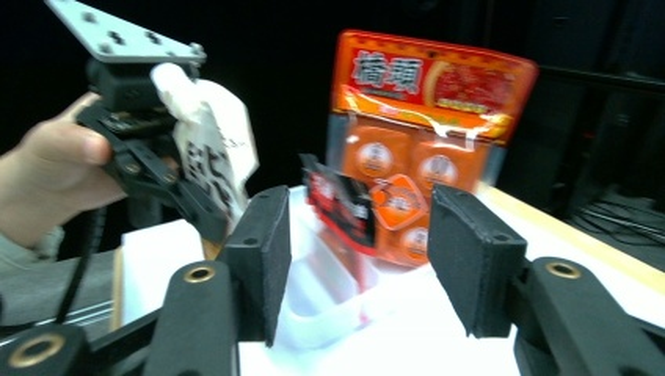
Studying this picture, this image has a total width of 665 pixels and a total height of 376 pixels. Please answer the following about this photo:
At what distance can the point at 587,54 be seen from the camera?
4.054 ft

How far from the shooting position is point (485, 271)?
0.072 m

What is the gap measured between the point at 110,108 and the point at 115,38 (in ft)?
0.143

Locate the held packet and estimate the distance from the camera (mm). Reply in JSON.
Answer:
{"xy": [207, 154], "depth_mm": 179}

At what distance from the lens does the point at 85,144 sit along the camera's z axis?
0.672 ft

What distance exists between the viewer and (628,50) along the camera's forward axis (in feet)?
3.841

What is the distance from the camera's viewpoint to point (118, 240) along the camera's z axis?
1189mm

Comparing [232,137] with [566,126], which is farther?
[566,126]

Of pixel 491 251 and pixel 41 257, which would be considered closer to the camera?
pixel 491 251

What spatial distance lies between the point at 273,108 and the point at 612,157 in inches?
62.85

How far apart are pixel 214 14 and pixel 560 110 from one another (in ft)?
4.460

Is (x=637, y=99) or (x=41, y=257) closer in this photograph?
(x=41, y=257)

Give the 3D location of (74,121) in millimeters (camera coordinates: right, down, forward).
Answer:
(-168, -45, 221)

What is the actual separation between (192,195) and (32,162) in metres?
0.126

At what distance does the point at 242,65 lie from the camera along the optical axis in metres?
1.037

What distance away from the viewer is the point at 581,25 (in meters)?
1.232

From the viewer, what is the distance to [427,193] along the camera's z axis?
0.359 meters

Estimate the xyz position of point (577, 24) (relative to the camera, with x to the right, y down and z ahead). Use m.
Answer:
(0.904, -0.604, 1.236)

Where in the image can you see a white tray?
[330, 301]
